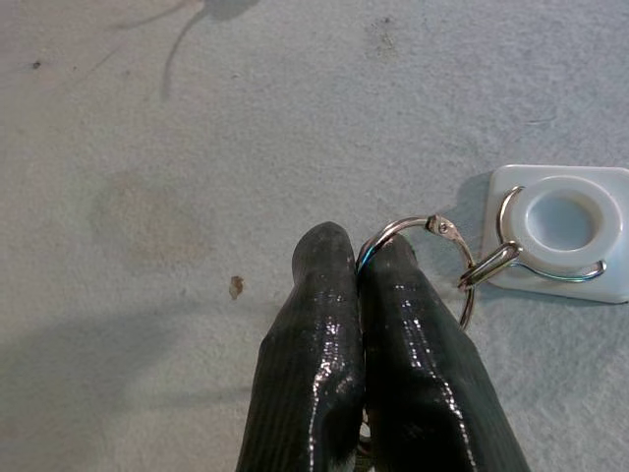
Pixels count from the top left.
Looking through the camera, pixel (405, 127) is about 16.2 cm away.
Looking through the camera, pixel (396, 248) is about 8.6 cm away.
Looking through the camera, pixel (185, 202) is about 19.2 cm away.
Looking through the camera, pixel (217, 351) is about 16.1 cm away.
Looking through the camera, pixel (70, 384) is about 18.1 cm away.
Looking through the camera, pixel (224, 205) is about 18.4 cm away.
